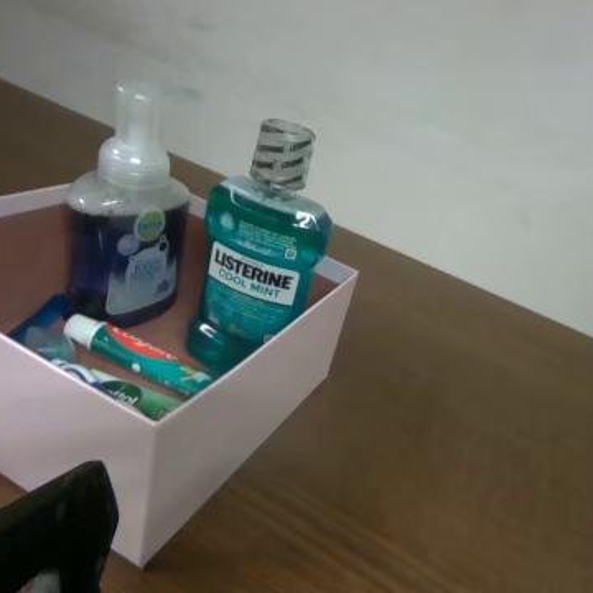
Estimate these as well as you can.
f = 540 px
Q1. How far must the arm move sideways so the gripper is aligned with the toothpaste tube located at (102, 338)? (Unit: inches)
A1. 6.9 inches left

Q2. If you want to line up with the mouthwash bottle located at (267, 224), is it a left or a right move?
A2. Left

Q3. If I'm looking through this camera, how far away is the mouthwash bottle located at (267, 224)? (Unit: inches)
A3. 12.2 inches

